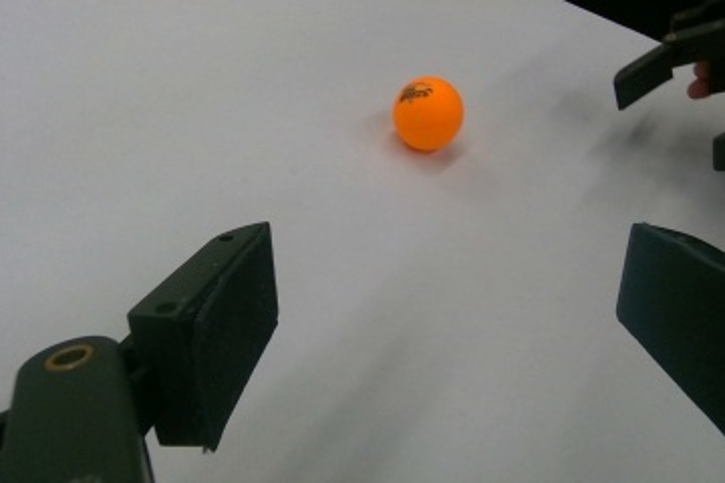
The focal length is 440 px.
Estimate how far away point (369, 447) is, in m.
0.151
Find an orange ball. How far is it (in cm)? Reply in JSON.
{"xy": [427, 105], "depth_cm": 23.0}
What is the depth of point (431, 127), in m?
0.234
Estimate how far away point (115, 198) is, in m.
0.196
